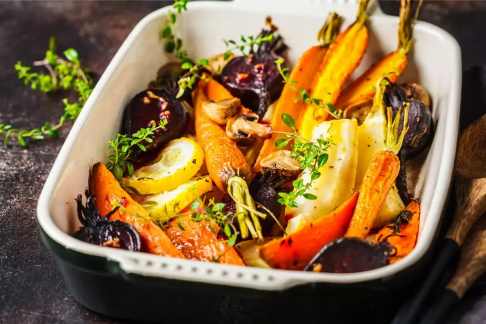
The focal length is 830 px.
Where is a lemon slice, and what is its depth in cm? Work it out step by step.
Position in the image: (168, 167)
Opposite edges: (127, 186), (201, 148)
Apparent span = sqrt((201 - 127)**2 + (186 - 148)**2) = 83 px
Actual span ~ 5.9 cm
Distance = focal length * actual span / apparent span = 830 * 5.9 / 83 = 59.0 cm
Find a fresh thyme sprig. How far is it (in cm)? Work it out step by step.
Position in the image: (197, 216)
Opposite edges: (110, 202), (233, 223)
Apparent span = sqrt((233 - 110)**2 + (223 - 202)**2) = 125 px
Actual span ~ 7.9 cm
Distance = focal length * actual span / apparent span = 830 * 7.9 / 125 = 52.5 cm
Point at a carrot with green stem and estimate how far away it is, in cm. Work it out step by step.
Position in the image: (301, 82)
Opposite edges: (253, 171), (336, 13)
Apparent span = sqrt((336 - 253)**2 + (171 - 13)**2) = 178 px
Actual span ~ 14.2 cm
Distance = focal length * actual span / apparent span = 830 * 14.2 / 178 = 66.2 cm
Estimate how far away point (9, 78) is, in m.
0.77
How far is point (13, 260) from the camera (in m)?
0.57
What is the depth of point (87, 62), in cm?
78.8
